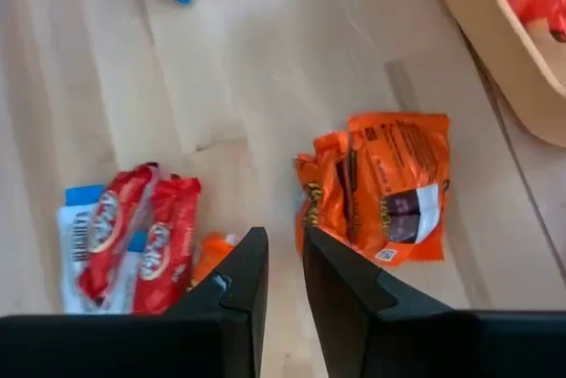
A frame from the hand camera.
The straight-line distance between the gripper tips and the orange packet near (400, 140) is 10.0 cm.
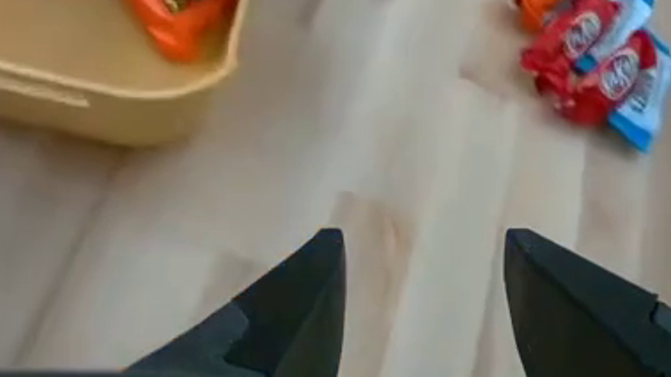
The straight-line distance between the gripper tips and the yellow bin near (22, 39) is 24.2 cm.
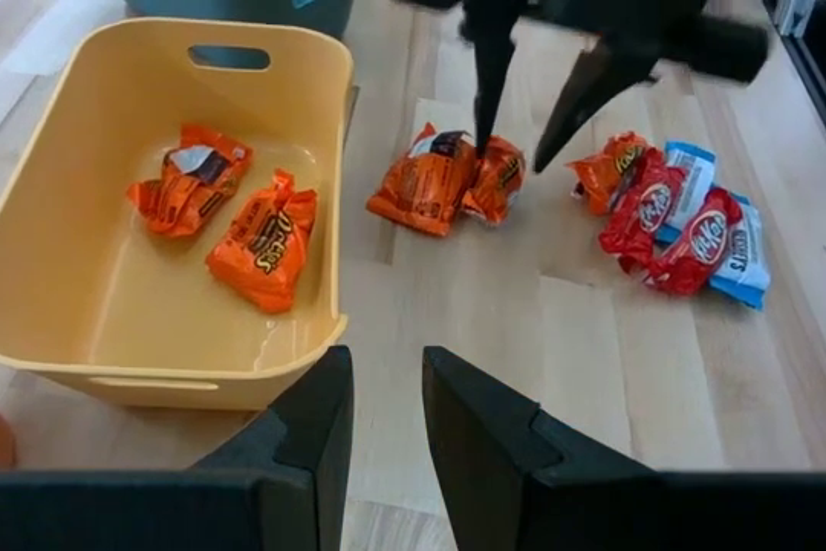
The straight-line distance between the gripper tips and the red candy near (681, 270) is 25.0 cm.
